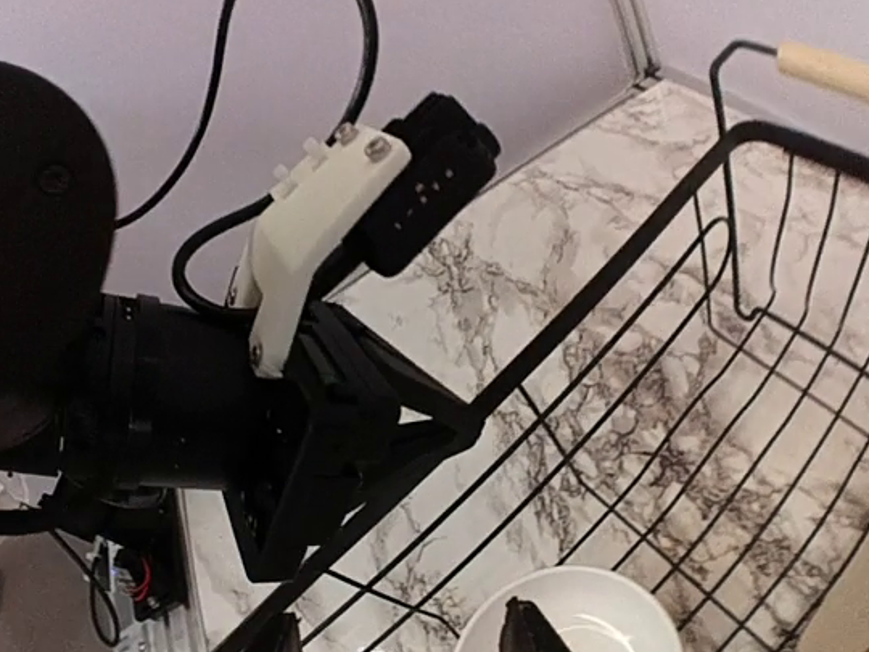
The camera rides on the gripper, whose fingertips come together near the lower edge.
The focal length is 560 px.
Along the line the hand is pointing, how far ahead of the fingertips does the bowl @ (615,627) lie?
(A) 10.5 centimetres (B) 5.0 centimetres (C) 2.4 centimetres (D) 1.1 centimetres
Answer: (A)
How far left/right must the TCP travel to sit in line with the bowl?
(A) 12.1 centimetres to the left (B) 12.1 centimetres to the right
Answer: (B)
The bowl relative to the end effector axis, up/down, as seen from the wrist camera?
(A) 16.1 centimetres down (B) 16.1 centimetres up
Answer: (A)
